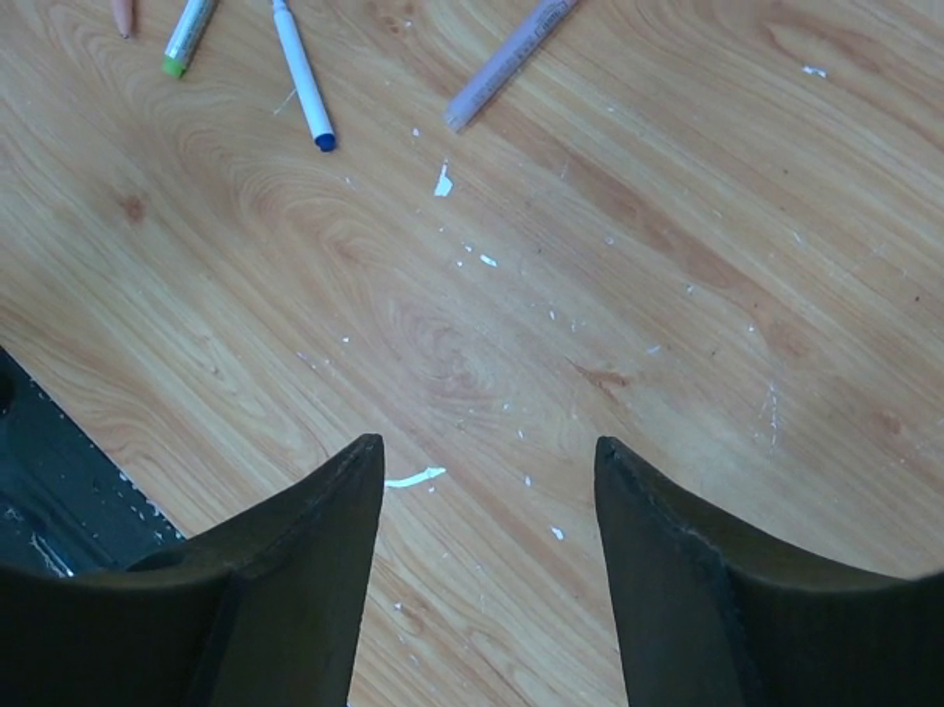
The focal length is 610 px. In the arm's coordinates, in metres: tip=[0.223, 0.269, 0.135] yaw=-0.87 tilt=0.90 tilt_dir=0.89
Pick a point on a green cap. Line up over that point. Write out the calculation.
Green cap: pixel (174, 69)
Going straight down, the gripper lands at: (541, 416)
Gap right in the image ~ -0.186 m
Gap up in the image ~ 0.173 m
Image right, in the arm's axes = (cos(yaw), sin(yaw)) = (cos(-0.87), sin(-0.87)) = (0.645, -0.764)
Image up, in the arm's axes = (-sin(yaw), cos(yaw)) = (0.764, 0.645)
Move = gap right * image right + gap up * image up = -0.186 * (0.645, -0.764) + 0.173 * (0.764, 0.645) = (0.012, 0.254) m
Goal = tip + move = (0.223, 0.269) + (0.012, 0.254) = (0.235, 0.523) m
Distance to move = sqrt(0.012**2 + 0.254**2) = 0.254 m
Lined up already (within 0.02 m)? 0.254 >= 0.02, so no
